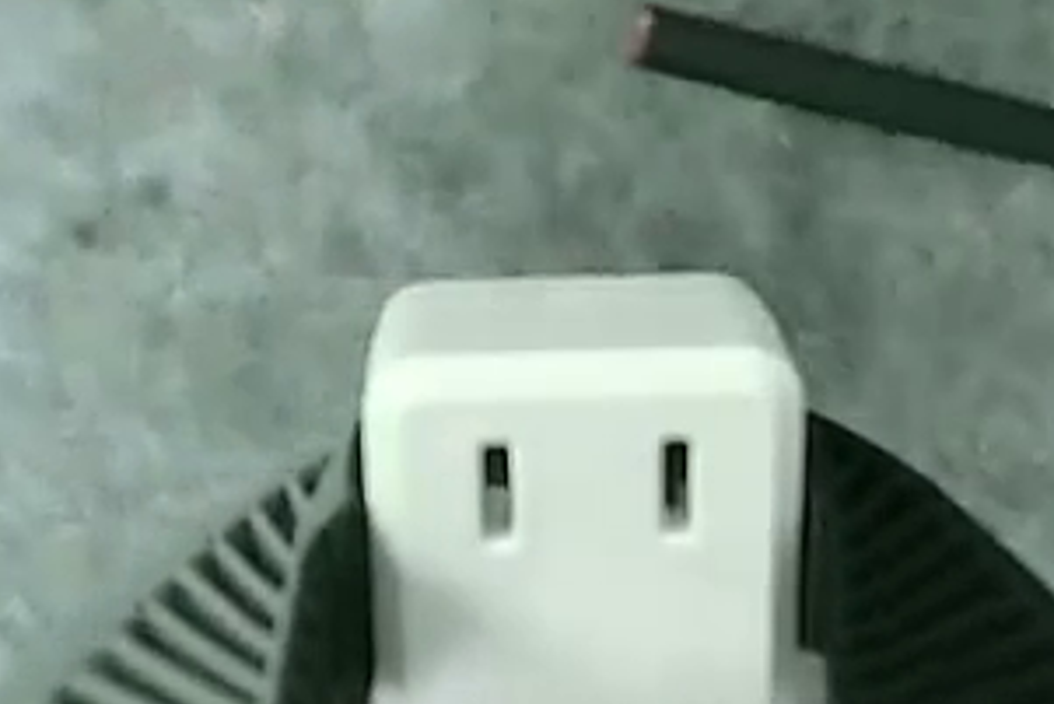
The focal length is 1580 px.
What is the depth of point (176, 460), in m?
0.16
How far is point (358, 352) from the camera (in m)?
0.15
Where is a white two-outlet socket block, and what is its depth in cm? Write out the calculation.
Pixel: (583, 446)
Edge pixels: (379, 642), (793, 642)
Span in pixels = 793 − 379 = 414 px
True span ≈ 3.0 cm
Depth = focal length × true span ÷ span in pixels = 1580 × 3.0 ÷ 414 = 11.4 cm
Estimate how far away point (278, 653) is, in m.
0.10
